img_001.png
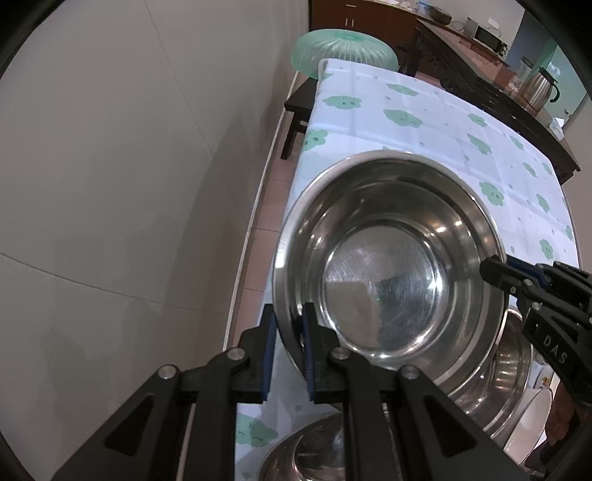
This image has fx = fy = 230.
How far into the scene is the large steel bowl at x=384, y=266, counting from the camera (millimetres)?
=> 173
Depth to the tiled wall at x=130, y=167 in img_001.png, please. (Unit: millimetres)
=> 274
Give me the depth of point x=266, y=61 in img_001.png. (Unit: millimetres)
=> 720
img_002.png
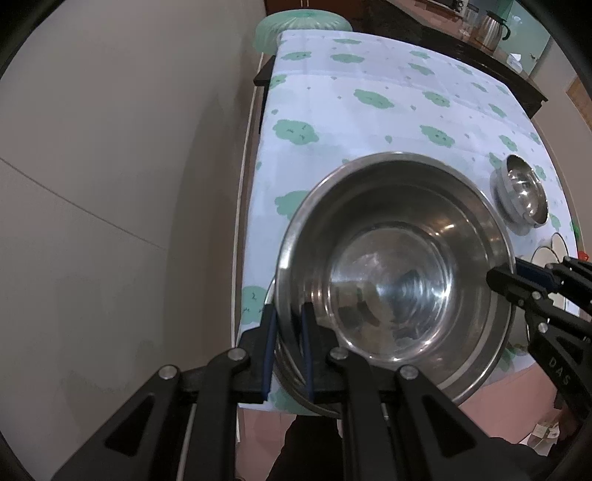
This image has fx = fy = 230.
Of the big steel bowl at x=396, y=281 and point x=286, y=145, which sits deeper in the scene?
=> point x=286, y=145
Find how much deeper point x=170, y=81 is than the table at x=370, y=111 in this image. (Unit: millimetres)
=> 88
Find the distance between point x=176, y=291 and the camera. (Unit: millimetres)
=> 505
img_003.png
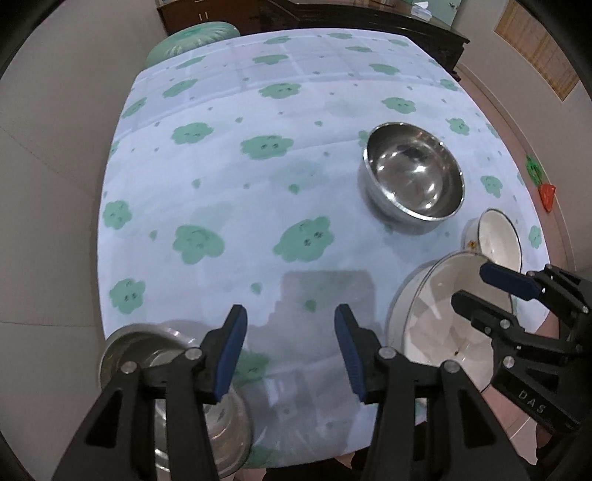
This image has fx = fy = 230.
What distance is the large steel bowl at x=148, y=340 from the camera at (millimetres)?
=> 184
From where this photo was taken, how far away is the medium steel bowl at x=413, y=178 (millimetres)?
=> 224
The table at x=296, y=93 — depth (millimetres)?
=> 298
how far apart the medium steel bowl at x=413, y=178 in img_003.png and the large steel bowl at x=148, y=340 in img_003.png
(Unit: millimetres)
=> 337
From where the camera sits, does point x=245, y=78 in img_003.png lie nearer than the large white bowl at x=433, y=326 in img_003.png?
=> no
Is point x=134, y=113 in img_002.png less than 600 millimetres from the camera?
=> yes
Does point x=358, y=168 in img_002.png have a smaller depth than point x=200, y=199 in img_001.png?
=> yes
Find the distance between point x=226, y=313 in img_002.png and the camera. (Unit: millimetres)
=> 844
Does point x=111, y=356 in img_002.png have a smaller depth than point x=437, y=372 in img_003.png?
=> no
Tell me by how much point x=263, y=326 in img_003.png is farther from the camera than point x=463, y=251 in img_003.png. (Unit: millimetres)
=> 55
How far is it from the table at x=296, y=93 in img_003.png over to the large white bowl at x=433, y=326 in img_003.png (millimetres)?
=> 386
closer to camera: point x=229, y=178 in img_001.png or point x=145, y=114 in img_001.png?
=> point x=145, y=114 in img_001.png
